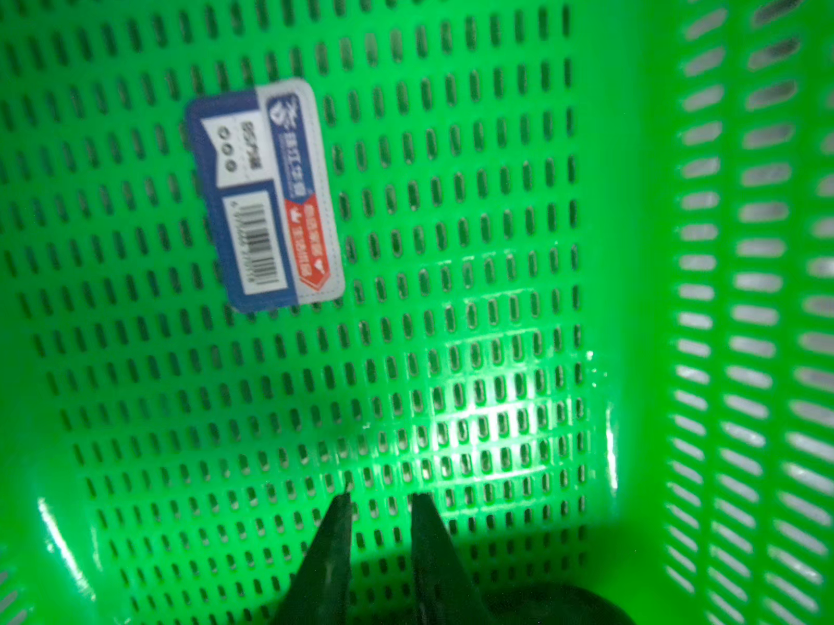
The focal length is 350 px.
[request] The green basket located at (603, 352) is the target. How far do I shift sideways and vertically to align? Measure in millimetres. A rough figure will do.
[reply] right by 73, up by 24
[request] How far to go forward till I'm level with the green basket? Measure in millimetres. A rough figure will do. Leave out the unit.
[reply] 38
